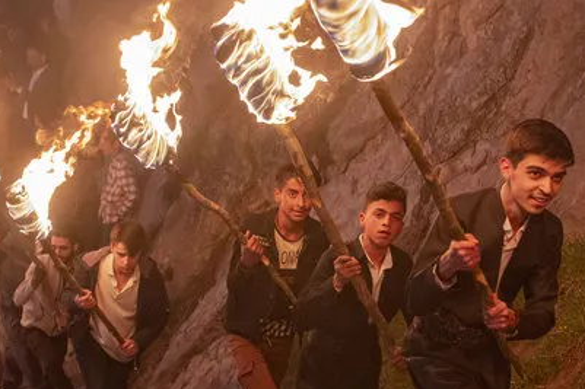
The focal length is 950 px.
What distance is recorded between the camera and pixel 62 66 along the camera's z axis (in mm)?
21873

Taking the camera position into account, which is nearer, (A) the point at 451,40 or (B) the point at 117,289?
(B) the point at 117,289

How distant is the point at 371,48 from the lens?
4.30 m

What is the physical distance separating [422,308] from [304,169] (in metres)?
1.39

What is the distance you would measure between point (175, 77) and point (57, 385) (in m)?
4.44

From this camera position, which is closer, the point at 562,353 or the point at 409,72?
the point at 562,353

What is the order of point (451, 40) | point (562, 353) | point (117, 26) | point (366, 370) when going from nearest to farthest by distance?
point (366, 370) < point (562, 353) < point (451, 40) < point (117, 26)

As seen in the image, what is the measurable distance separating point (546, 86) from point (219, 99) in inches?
248

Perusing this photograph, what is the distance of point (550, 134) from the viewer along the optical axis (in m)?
4.95

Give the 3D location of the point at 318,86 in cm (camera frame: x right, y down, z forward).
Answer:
(36, -147, 1305)

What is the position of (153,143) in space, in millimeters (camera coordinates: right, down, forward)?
(-1091, -400, 7575)

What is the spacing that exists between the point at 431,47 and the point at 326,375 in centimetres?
658

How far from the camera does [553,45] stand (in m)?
10.5

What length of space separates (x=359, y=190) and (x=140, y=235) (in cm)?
378

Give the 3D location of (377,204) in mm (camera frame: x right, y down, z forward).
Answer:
(525, 63, 5897)

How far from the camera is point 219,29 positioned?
535cm

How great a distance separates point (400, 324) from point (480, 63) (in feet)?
11.3

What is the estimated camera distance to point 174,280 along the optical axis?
1389 centimetres

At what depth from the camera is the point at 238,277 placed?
7.37 m

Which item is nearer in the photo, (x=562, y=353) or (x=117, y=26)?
(x=562, y=353)

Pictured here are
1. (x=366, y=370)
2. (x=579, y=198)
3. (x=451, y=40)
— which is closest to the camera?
(x=366, y=370)

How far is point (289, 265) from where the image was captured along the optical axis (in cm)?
738

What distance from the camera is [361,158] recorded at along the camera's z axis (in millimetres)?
11813
